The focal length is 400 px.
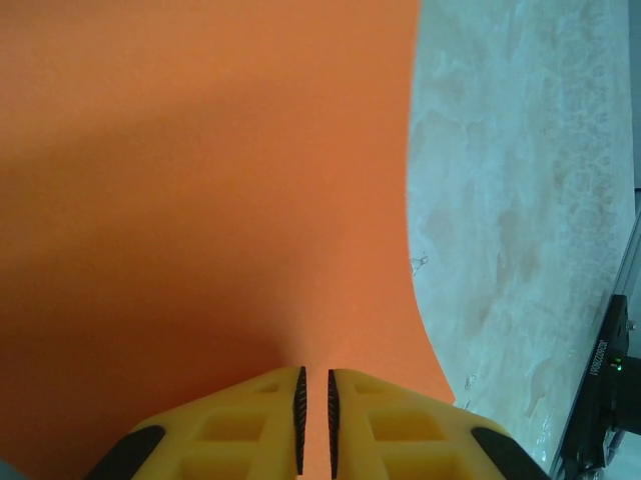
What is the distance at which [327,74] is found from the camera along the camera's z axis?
103 mm

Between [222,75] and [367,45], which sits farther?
[367,45]

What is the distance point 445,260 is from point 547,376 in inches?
6.28

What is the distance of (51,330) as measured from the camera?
0.207 ft

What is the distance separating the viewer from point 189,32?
0.077 meters

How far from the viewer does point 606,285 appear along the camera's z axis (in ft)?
1.197

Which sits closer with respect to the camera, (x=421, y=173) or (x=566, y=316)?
(x=421, y=173)

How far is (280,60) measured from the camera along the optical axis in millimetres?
93

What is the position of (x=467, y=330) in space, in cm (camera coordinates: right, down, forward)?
(6.5, 3.7, 16.7)

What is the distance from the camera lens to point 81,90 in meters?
0.065

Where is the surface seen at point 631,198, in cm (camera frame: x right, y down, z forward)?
(36.1, -5.1, 44.2)

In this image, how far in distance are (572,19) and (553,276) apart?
0.553 feet

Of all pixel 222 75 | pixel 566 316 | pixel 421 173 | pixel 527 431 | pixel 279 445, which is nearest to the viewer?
pixel 279 445

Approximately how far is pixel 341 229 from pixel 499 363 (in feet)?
0.442

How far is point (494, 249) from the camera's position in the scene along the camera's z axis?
18.3 cm

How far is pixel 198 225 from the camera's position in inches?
3.15

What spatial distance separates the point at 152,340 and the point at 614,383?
1.270ft

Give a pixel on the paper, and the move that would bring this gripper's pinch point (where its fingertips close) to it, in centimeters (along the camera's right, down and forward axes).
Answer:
(200, 200), offset (-2.4, -4.3, -1.4)
